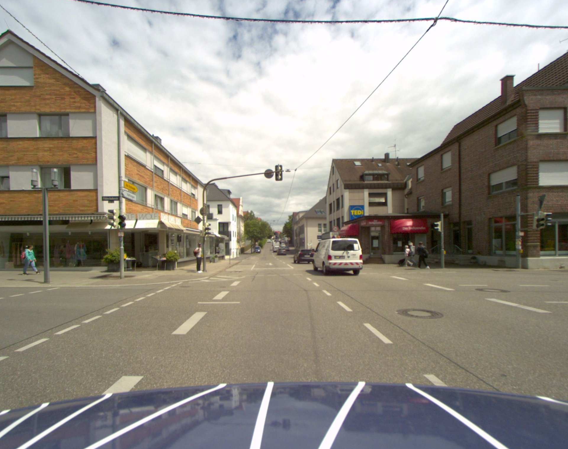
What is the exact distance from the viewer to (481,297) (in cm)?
827

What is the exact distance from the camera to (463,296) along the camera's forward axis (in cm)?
831

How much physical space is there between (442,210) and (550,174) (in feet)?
25.6

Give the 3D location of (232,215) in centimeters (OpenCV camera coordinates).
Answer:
(-890, -141, 4558)

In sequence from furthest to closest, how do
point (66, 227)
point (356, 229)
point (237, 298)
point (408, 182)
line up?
1. point (408, 182)
2. point (356, 229)
3. point (66, 227)
4. point (237, 298)

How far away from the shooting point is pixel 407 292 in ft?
30.0

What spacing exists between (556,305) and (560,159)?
13.4m

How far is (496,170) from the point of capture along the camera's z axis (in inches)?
719

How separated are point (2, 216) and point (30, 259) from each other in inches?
129

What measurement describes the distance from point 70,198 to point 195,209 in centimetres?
1811

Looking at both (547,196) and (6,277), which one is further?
(547,196)

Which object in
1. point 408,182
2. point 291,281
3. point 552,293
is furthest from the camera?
point 408,182

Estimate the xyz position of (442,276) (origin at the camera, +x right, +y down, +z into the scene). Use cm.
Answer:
(808, 270, 1408)

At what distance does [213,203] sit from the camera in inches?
1765

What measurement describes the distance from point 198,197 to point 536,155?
3022 centimetres

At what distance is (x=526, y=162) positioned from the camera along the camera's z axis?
53.2 ft

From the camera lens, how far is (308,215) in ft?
192

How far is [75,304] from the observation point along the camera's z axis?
7.28 meters

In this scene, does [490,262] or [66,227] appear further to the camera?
[490,262]

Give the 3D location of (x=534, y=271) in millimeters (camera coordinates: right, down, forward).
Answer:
(13675, 2629, 15271)

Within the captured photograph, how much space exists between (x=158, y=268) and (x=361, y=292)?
13225mm

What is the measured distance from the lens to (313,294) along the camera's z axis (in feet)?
29.2

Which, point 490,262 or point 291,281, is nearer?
point 291,281
